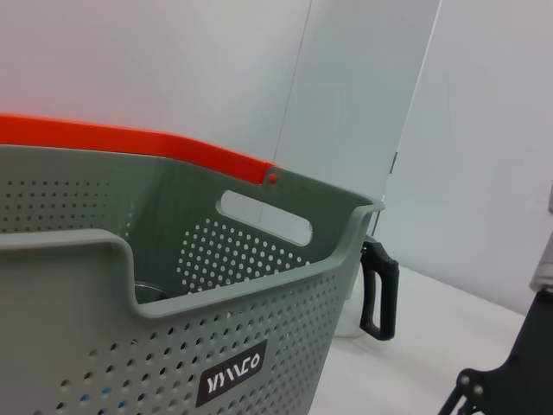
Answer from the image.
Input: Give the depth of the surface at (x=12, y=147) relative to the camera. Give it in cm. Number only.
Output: 41.5
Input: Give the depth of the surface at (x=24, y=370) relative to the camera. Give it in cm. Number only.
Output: 18.9
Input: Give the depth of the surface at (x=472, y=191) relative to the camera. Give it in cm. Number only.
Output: 94.7
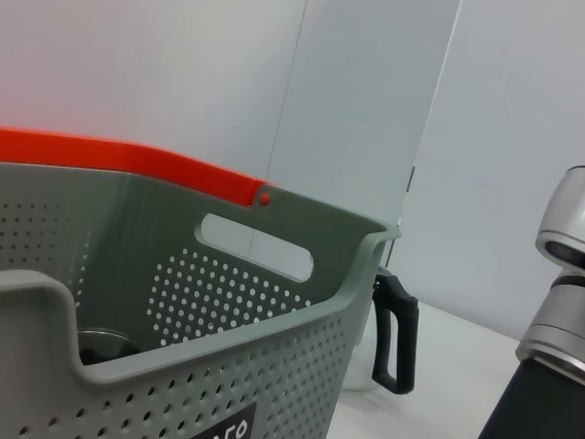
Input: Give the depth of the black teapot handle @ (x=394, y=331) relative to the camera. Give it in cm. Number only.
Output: 63.3
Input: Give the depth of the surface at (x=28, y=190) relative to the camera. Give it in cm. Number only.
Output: 45.0
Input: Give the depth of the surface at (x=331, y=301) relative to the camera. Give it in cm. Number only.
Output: 33.9
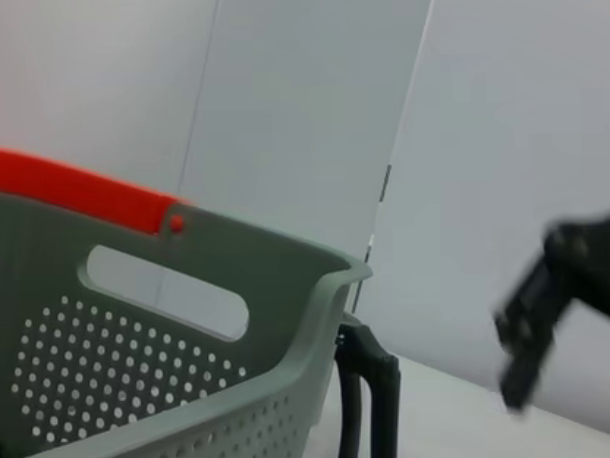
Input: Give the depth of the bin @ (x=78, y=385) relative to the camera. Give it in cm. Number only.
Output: 49.7
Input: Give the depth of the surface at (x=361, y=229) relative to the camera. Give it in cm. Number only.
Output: 102.0
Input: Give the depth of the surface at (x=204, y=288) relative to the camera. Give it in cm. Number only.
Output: 77.6
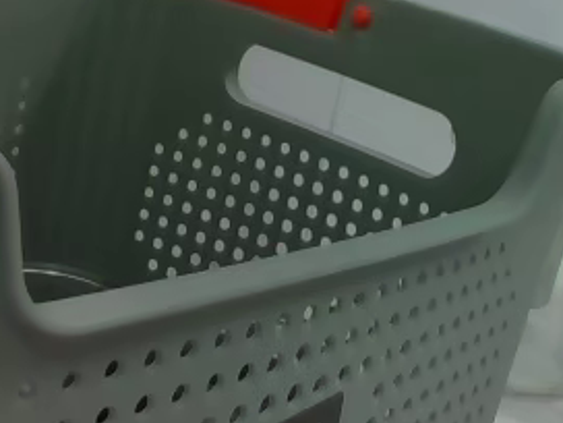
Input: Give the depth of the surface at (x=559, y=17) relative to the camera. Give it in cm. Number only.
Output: 90.3
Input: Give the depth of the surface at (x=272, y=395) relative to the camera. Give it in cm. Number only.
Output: 29.8
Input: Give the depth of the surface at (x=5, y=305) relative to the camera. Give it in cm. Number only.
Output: 21.9
